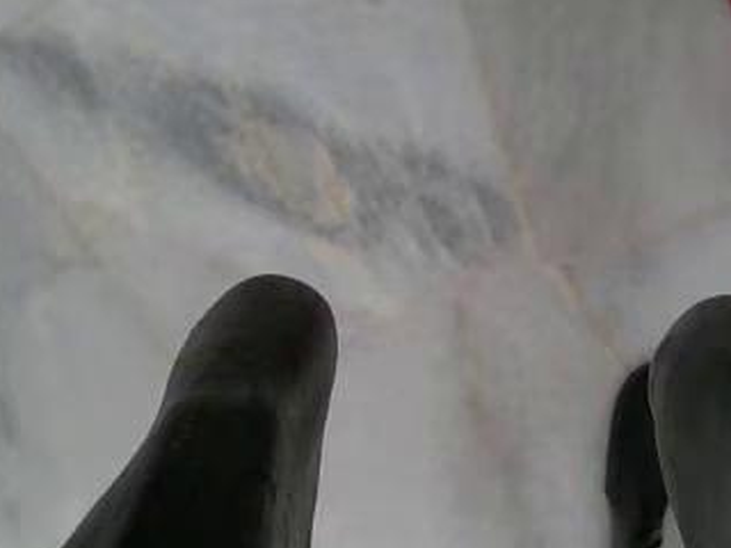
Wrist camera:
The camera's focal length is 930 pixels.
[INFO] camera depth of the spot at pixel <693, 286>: 61.9 cm
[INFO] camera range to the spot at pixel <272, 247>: 65.3 cm
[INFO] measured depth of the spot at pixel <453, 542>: 63.2 cm
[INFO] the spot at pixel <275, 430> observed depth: 7.5 cm
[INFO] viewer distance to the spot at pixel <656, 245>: 62.3 cm
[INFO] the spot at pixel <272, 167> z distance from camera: 65.4 cm
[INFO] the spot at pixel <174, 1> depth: 66.5 cm
